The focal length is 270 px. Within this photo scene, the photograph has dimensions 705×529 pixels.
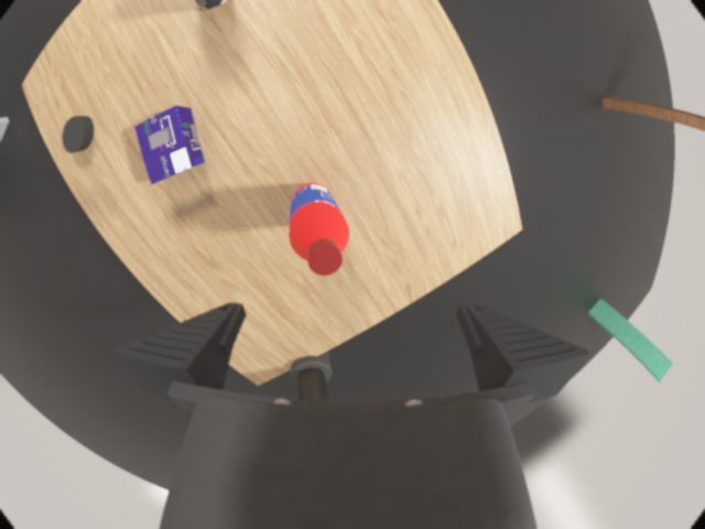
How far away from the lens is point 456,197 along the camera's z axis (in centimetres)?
43.1

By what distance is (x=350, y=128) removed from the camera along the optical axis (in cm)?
34.8

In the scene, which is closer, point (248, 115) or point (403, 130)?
point (248, 115)

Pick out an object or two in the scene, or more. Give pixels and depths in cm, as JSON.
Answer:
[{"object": "box", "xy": [169, 143], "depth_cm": 25.6}, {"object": "bottle", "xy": [317, 228], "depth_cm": 24.1}, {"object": "cap", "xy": [83, 136], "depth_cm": 22.2}]

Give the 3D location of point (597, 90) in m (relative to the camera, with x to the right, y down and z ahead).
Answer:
(1.613, -1.141, 0.940)

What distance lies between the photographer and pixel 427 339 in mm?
1523

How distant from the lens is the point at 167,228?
354mm

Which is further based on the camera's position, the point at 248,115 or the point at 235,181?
the point at 235,181

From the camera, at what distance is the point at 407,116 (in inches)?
13.86

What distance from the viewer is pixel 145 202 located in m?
0.325

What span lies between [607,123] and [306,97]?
2.140 m

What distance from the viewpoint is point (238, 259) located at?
40.5 centimetres

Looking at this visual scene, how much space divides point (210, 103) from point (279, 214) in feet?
0.654

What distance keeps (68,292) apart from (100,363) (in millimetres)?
575

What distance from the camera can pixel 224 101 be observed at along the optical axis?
0.292 meters

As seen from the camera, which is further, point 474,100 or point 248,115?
point 474,100

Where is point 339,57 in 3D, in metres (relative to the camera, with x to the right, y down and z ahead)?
(-0.018, -0.289, 0.295)

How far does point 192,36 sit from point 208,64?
60mm
